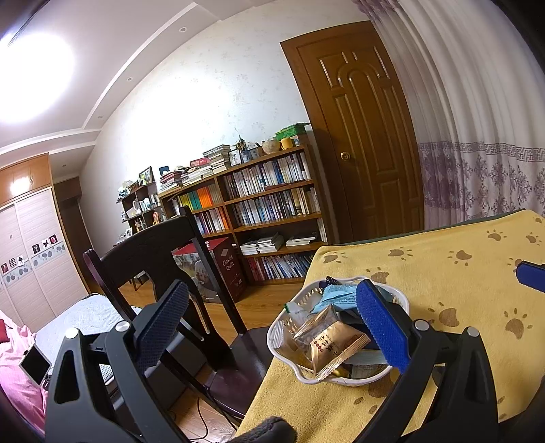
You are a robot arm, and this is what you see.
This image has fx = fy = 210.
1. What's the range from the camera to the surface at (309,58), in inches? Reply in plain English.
The surface at (309,58) lies at roughly 52.4 inches from the camera.
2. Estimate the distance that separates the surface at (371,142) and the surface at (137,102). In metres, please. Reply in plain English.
The distance of the surface at (371,142) from the surface at (137,102) is about 2.958 metres.
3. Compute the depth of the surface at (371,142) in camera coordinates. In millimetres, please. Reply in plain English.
From where the picture was taken, the surface at (371,142) is about 1429 millimetres away.
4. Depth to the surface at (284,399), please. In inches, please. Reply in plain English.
The surface at (284,399) is at a depth of 7.5 inches.
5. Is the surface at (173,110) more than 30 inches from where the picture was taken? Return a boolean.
true
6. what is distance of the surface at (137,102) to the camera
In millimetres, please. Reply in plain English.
The surface at (137,102) appears at a camera distance of 2139 millimetres.
